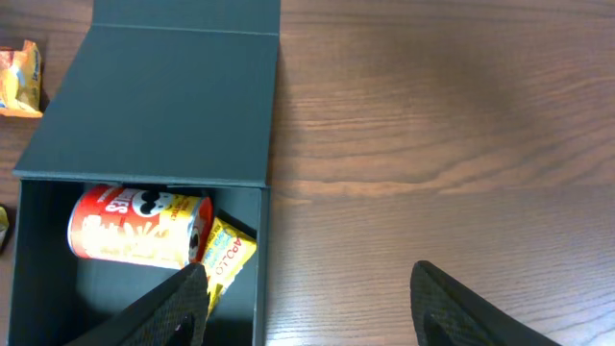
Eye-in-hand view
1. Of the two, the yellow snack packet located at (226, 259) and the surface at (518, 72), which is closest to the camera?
the yellow snack packet located at (226, 259)
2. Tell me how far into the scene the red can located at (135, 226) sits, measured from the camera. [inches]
10.2 inches
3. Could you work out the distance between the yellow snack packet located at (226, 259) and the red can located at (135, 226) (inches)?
3.5 inches
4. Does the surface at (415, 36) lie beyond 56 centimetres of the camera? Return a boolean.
false
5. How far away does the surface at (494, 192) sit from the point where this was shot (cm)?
34.5 centimetres
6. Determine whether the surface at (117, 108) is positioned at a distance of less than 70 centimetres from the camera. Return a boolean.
true
